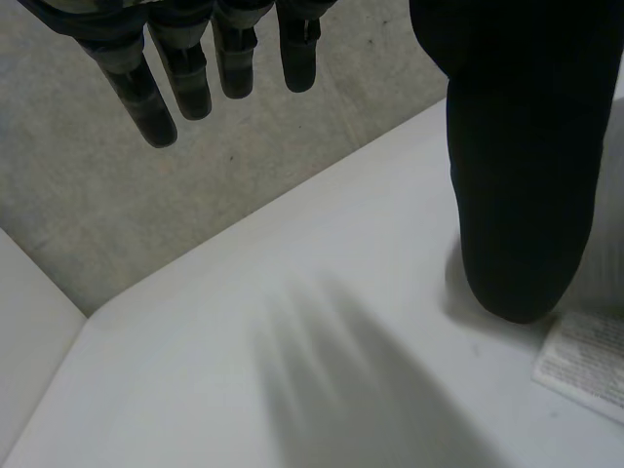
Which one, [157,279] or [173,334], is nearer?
[173,334]

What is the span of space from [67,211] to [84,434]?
0.389 metres

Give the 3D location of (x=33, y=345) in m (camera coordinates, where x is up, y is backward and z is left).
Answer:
(-0.144, -0.503, 0.370)

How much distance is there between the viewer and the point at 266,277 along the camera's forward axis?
0.437m

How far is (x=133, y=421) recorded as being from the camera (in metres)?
0.331

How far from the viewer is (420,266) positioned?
314 millimetres

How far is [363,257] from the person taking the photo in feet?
1.211

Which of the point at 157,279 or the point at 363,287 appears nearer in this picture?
the point at 363,287

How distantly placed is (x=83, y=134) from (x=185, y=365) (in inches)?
16.76

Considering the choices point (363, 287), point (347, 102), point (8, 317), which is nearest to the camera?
point (363, 287)

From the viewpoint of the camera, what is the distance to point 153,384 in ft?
1.200

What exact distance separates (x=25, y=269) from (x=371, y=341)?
1.866 ft

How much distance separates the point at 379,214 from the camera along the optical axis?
430 mm

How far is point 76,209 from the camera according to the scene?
61.3 centimetres

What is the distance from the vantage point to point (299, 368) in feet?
0.938

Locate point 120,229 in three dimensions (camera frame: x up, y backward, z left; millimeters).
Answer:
(13, -640, 323)

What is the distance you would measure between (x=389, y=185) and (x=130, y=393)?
369 mm

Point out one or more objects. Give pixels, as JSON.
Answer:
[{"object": "small printed white sheet", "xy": [585, 366]}]
